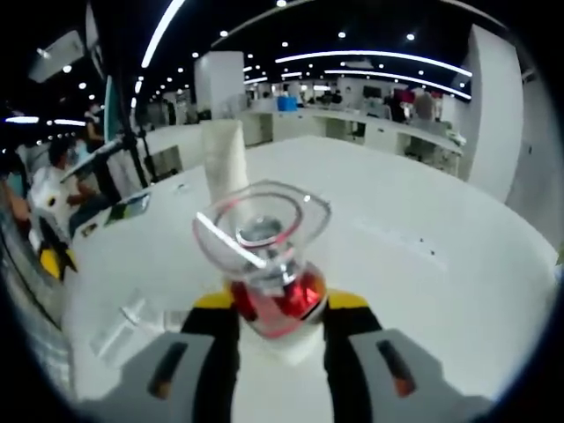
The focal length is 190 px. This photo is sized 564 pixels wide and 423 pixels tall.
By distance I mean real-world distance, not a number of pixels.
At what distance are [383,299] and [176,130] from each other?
2468 mm

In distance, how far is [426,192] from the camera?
395mm

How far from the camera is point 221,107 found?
3.748m

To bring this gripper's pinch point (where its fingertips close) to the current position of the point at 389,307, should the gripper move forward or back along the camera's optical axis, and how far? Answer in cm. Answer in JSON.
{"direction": "forward", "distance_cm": 4.1}

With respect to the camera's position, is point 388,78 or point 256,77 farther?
point 256,77

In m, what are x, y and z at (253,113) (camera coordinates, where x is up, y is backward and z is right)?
(1.775, -3.047, -0.523)

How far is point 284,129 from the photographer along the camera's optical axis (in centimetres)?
266.5

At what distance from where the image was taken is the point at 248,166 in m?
0.556

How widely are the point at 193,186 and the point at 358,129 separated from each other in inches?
120.14

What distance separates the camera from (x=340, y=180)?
17.86 inches

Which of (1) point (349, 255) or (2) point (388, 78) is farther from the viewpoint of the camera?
(2) point (388, 78)

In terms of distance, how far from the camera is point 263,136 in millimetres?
3581

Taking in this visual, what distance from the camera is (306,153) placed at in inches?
25.62

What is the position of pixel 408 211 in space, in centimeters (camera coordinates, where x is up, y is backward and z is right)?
(-0.4, -32.9, 27.2)

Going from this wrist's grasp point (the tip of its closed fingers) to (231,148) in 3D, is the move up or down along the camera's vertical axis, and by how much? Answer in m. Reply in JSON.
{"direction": "up", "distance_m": 0.100}

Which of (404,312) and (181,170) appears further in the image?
(181,170)

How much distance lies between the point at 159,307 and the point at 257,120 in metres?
3.700

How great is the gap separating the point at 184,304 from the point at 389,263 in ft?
0.919

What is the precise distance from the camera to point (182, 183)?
19.04 inches

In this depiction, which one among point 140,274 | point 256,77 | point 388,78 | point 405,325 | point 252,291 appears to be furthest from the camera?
point 256,77

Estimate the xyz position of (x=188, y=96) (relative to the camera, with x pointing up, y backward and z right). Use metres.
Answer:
(3.286, -4.114, -2.719)

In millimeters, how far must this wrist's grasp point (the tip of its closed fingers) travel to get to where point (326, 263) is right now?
121

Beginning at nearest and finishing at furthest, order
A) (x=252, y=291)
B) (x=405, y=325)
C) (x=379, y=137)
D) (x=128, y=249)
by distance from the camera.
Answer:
(x=252, y=291)
(x=405, y=325)
(x=128, y=249)
(x=379, y=137)

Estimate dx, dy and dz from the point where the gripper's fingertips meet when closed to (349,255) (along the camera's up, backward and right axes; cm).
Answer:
(-1.0, -12.0, 8.6)

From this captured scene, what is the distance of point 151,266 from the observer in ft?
0.755

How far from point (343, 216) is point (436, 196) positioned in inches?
12.99

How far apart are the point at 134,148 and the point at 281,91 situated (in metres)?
5.531
